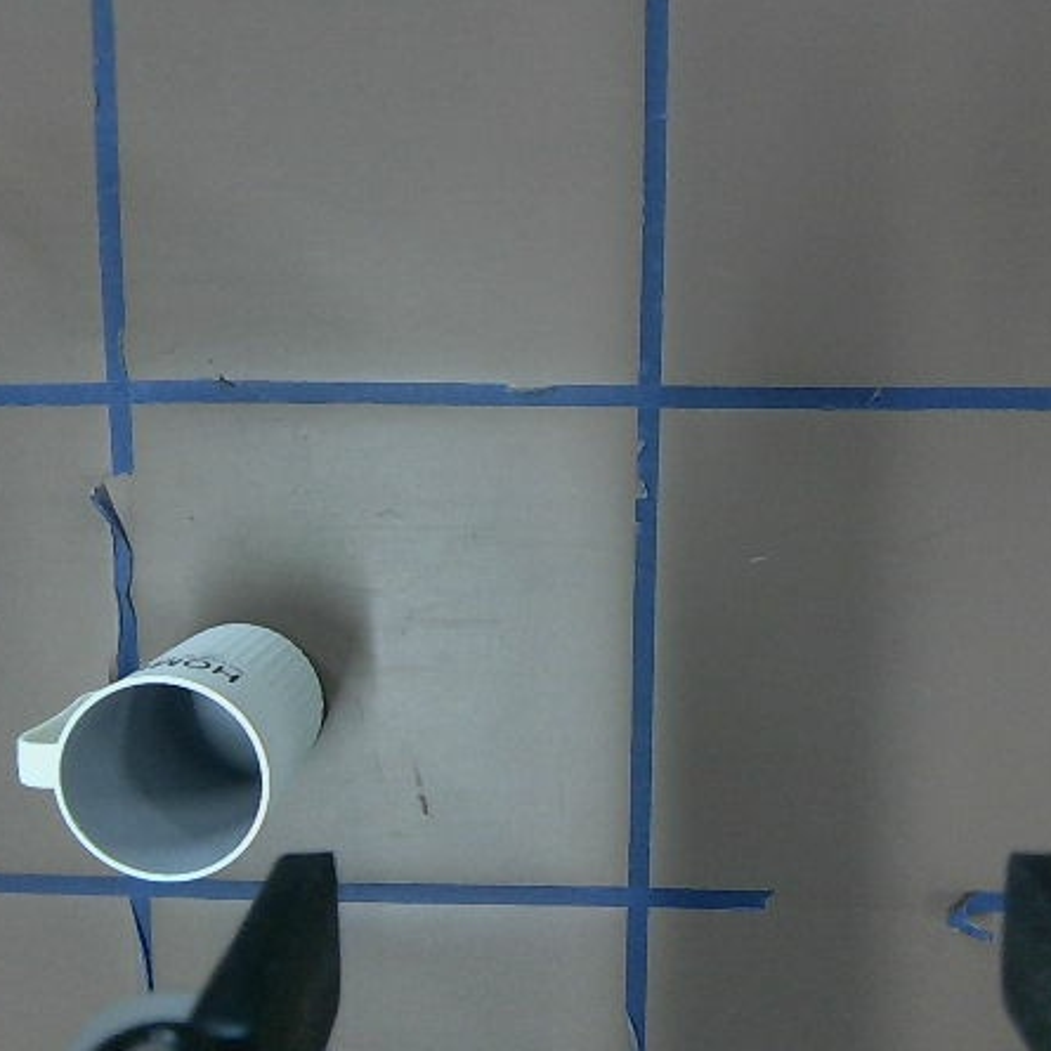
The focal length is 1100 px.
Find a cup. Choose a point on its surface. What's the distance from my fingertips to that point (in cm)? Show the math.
Where the fingertips would meet: at (662, 881), depth ≈ 16.0 cm
Cup: at (164, 766), depth ≈ 49.5 cm
Forward = object depth − fingertip depth = 49.5 − 16.0 = 33.5 cm
Right of the fingertips ≈ -19.9 cm
Down from the fingertips ≈ 6.8 cm
Total distance = √(forward² + right² + down²) = √(33.5² + (-19.9)² + 6.8²) = 39.6 cm
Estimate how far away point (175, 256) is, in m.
0.493
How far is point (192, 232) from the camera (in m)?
0.492
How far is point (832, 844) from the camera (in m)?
0.520
